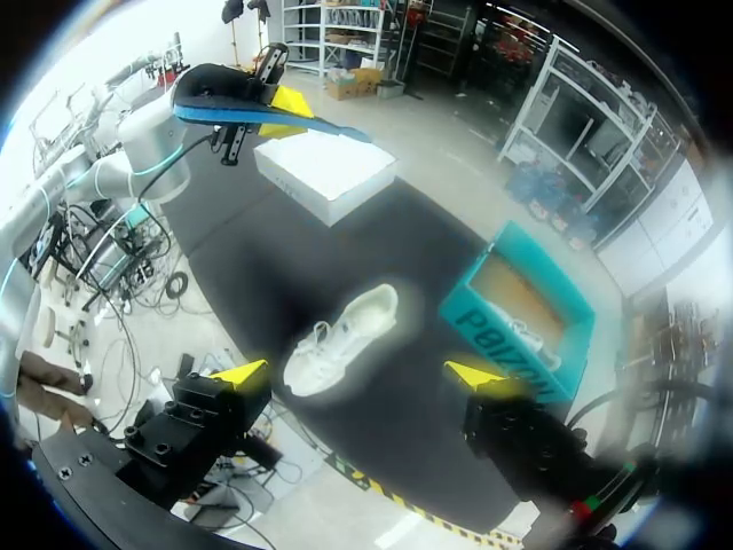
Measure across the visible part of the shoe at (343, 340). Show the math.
Real span ≈ 9.6 cm
Endpoints: (323, 321), (358, 355)
Span in pixels = √((358 - 323)² + (355 - 321)²) = 49 px
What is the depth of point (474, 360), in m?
0.521
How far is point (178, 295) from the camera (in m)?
1.284
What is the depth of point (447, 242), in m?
0.669
